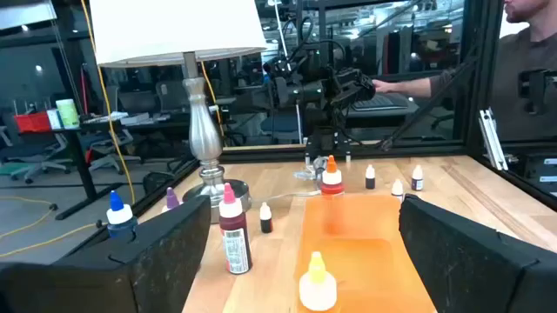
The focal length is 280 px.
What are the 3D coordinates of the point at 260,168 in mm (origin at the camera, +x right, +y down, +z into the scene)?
(-53, 23, 741)

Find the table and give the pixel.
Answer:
(487, 204)

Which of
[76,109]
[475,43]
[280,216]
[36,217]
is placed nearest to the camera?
[280,216]

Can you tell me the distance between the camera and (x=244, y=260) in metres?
0.356

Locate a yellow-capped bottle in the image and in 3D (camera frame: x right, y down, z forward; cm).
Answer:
(318, 280), at (2.6, 8.6, 20.0)

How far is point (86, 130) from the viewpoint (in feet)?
6.318

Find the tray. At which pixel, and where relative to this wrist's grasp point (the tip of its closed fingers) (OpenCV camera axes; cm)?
(357,235), offset (10.2, 9.2, 30.2)

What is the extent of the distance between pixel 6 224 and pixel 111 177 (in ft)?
3.088

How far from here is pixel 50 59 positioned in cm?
305.3

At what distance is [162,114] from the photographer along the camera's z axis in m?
2.342

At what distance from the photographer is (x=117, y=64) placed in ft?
1.269

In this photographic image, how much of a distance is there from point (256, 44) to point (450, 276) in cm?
41.6

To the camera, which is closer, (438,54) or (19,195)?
(438,54)

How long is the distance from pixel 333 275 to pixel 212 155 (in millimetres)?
287

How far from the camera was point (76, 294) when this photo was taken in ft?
0.149

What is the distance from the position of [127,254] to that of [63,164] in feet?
13.172

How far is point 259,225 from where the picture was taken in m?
0.466

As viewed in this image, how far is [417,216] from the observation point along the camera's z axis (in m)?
0.092

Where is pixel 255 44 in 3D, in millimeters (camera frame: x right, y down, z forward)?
(-39, -174, 426)

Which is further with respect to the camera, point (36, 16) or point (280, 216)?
point (36, 16)
